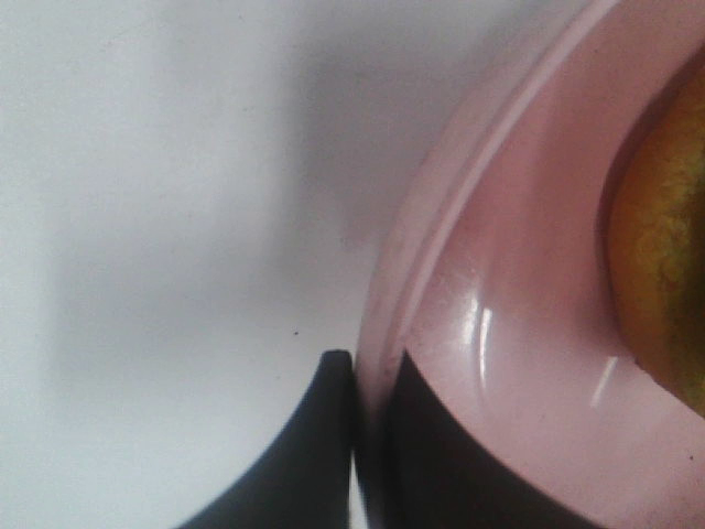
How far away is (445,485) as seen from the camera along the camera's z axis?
0.07 m

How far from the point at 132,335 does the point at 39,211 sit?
0.125 ft

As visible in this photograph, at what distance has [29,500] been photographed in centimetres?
14.7

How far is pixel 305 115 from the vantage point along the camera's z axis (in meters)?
0.14

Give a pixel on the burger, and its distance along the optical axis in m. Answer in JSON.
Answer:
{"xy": [668, 252], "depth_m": 0.122}

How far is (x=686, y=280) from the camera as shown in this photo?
0.12 meters

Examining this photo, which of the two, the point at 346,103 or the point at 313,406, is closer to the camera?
the point at 313,406

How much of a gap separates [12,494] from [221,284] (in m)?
0.08

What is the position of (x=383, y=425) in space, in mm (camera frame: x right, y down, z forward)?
(5, 28, 87)

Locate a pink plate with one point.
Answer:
[519, 276]

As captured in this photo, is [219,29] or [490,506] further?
[219,29]

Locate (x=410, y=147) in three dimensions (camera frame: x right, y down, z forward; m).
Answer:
(0.016, -0.027, 0.156)

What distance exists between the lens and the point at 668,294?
0.12m

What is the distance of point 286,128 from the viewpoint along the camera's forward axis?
0.469 feet

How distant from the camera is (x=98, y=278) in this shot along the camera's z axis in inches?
5.41

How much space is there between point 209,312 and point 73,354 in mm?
34

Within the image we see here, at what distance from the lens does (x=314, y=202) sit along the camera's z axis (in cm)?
15.1

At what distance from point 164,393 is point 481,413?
3.31 inches

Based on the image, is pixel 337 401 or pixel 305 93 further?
pixel 305 93
